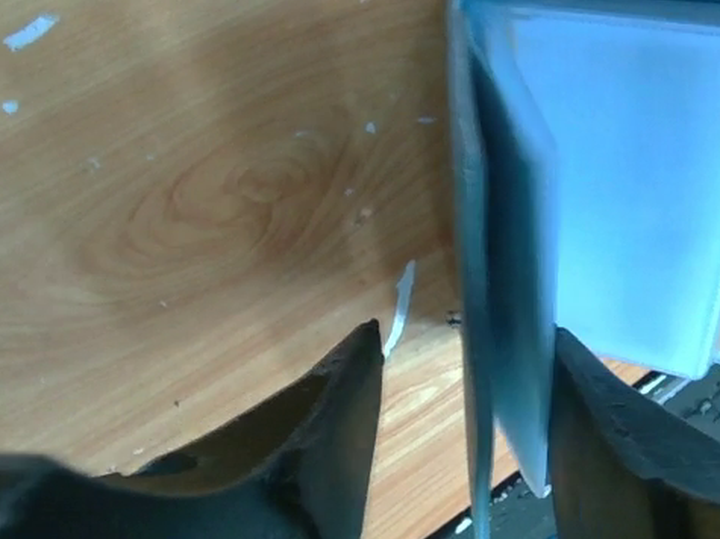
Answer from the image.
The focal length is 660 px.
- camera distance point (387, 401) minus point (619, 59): 79 mm
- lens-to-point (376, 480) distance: 219 mm
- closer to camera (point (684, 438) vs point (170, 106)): point (684, 438)
